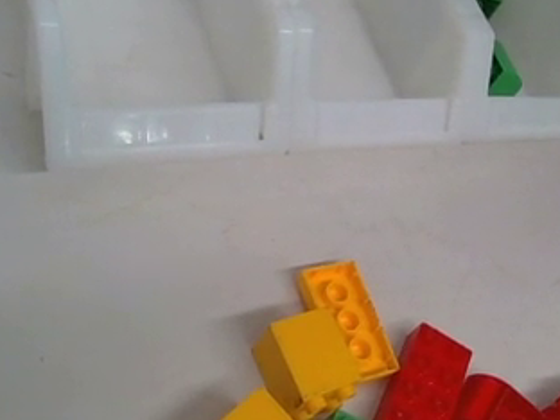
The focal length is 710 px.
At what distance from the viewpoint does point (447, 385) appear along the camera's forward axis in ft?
1.121

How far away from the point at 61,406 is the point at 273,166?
0.567 feet

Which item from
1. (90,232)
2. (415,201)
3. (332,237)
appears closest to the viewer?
(90,232)

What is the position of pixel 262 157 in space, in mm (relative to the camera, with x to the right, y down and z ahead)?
(-9, -30, 410)

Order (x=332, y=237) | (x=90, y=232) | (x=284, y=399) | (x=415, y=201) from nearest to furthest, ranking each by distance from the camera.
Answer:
(x=284, y=399)
(x=90, y=232)
(x=332, y=237)
(x=415, y=201)

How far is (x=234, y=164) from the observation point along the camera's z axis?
1.316 ft

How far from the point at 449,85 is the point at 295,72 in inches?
4.26

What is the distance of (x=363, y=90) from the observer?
464mm

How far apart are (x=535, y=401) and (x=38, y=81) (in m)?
0.300

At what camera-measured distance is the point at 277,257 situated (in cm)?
37.6

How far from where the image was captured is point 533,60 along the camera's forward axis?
1.680 feet

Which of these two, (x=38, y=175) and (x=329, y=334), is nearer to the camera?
(x=329, y=334)

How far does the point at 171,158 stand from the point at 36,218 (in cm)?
7.7

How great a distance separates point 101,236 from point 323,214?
0.121 meters

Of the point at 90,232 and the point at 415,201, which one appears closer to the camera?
the point at 90,232

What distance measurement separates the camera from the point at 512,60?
534 millimetres

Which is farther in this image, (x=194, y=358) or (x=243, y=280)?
(x=243, y=280)

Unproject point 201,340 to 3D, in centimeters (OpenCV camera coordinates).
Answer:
(-3.6, 6.2, 33.9)

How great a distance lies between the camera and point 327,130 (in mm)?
387

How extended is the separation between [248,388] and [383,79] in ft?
0.783

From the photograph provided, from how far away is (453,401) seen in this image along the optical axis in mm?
338

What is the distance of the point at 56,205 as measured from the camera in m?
0.355

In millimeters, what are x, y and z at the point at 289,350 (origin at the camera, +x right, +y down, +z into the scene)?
(5, 63, 315)
